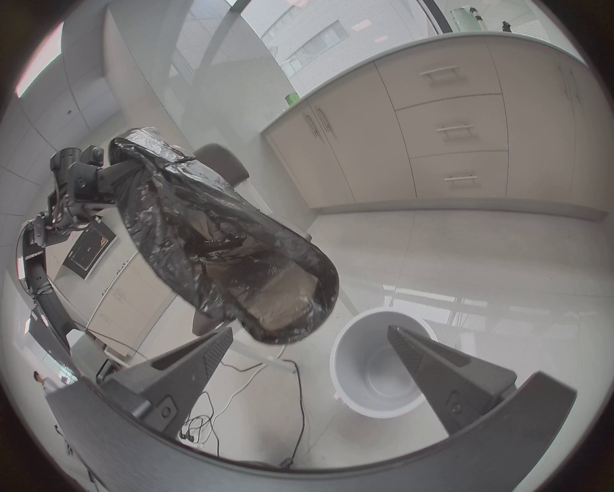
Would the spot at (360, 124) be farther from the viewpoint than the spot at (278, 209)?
No.
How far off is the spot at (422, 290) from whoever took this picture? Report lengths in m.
Approximately 0.549 m.
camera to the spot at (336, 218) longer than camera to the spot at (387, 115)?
Yes.
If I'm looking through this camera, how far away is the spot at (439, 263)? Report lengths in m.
The spot at (439, 263) sits about 0.578 m away.
